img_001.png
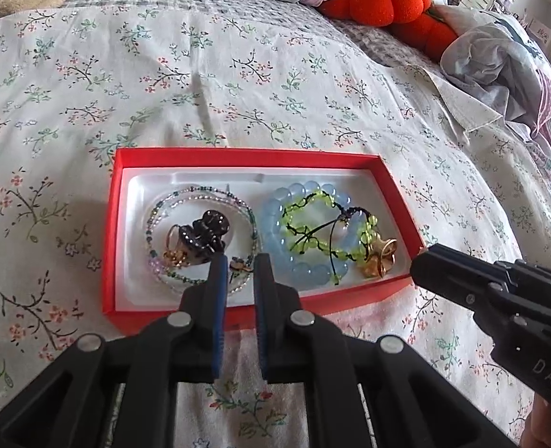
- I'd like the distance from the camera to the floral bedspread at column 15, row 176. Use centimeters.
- roughly 15.3 centimeters
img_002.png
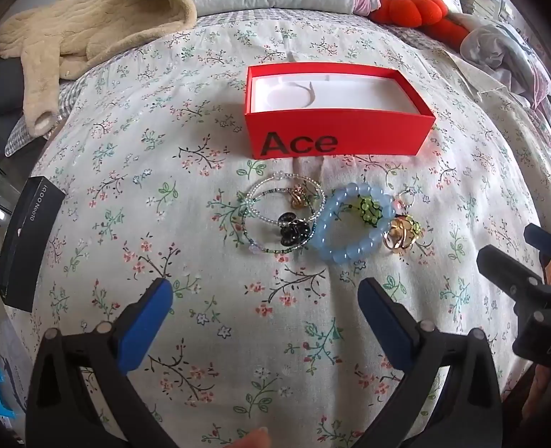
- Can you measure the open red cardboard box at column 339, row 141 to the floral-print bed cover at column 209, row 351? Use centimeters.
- roughly 20.1 centimeters
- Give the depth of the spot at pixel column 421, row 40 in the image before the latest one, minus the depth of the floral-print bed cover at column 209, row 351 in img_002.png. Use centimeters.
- 50.0 centimeters
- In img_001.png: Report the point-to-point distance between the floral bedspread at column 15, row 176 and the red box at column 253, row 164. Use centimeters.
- roughly 18.1 centimeters
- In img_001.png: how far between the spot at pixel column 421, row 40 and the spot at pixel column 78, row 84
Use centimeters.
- roughly 83.0 centimeters
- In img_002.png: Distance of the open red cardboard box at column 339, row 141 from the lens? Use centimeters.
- roughly 18.4 centimeters
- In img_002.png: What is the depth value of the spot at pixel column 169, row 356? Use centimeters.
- roughly 12.6 centimeters
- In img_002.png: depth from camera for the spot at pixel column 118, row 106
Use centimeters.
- roughly 25.9 centimeters
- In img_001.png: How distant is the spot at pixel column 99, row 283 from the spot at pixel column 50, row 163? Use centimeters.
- roughly 10.8 centimeters
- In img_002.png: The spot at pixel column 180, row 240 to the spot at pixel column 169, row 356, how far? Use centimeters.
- roughly 9.5 centimeters
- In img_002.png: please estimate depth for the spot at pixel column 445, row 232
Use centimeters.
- roughly 16.1 centimeters
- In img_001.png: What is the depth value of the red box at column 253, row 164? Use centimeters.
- roughly 17.5 centimeters
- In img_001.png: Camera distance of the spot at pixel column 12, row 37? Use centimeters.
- roughly 19.7 centimeters
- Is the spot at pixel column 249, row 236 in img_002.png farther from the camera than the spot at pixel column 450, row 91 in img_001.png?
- no
